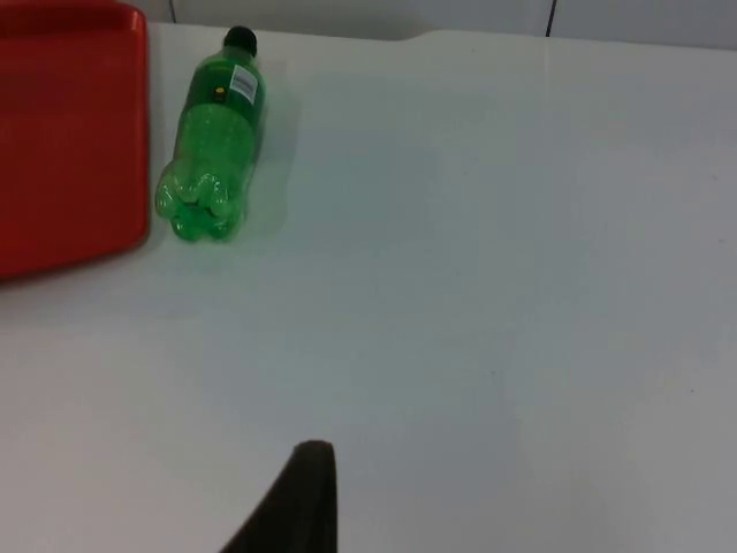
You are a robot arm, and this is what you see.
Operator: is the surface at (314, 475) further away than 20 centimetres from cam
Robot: Nope
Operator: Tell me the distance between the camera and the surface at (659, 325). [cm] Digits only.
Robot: 47.2
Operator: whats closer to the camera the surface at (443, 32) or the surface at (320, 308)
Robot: surface at (320, 308)
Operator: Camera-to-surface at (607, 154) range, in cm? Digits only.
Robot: 58.4
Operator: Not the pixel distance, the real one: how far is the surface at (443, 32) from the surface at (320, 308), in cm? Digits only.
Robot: 36.9
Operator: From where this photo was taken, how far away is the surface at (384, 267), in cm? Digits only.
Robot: 50.6
